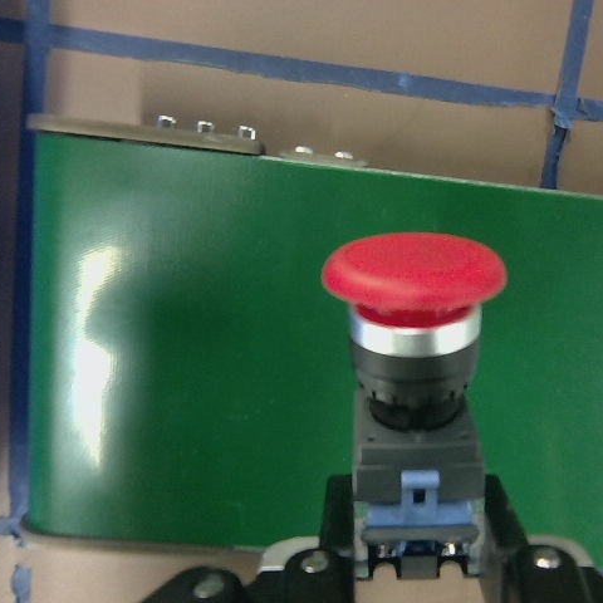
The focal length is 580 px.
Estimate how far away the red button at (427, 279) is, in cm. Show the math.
Real size ≈ 4.4 cm
Edges: (322, 279), (505, 279)
Size in pixels = 505 − 322 = 183 px
Distance = focal length × real size ÷ size in pixels = 580 × 4.4 ÷ 183 = 13.9 cm
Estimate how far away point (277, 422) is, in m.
0.220
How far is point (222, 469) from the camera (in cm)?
22.0
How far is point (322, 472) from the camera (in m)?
0.224
